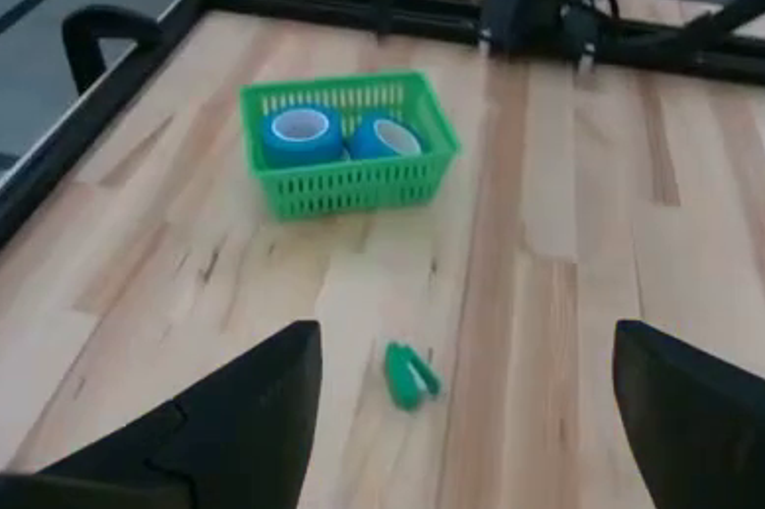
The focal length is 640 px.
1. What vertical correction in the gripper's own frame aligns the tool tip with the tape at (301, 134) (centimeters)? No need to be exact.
down by 4 centimeters
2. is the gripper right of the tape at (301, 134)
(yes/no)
yes
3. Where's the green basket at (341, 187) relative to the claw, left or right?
left
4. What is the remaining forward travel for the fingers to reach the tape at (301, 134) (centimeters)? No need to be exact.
39 centimeters
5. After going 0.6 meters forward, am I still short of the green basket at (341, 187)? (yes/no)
no
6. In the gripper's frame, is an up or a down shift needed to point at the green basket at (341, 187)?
down
